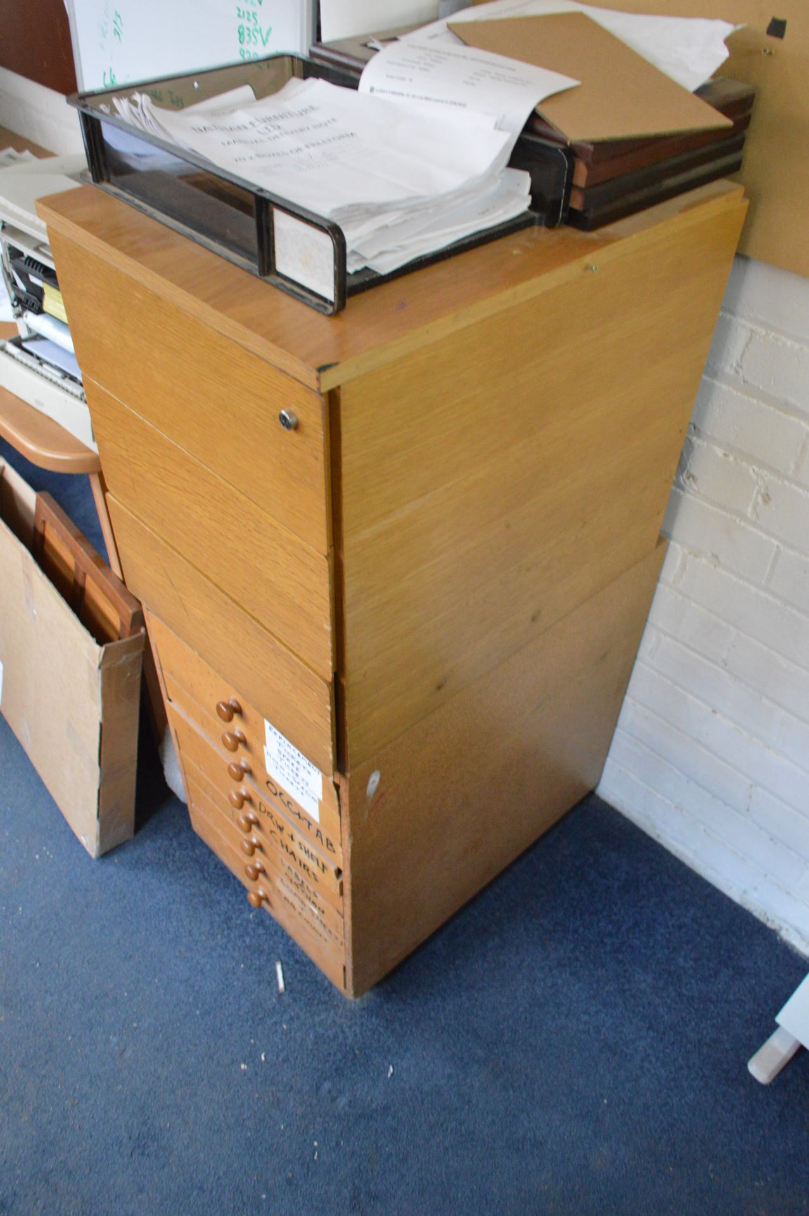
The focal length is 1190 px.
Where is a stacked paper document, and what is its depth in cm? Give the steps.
Location: (374, 153)
Opposite edges: (118, 113), (527, 175)
Apparent size = √((527 − 118)² + (175 − 113)²) = 414 px
Real size ≈ 31.0 cm
Depth = focal length × real size / apparent size = 1190 × 31.0 / 414 = 89.1 cm
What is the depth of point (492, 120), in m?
0.895
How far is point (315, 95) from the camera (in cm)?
96.5
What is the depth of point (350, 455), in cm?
81.1
